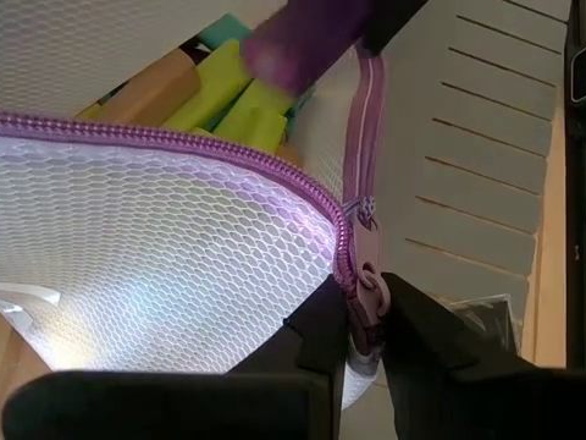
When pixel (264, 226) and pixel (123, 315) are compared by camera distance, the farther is pixel (123, 315).
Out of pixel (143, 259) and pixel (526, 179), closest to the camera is pixel (143, 259).
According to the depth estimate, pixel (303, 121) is 27 centimetres from the camera.
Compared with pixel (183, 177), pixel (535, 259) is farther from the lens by 17 centimetres.
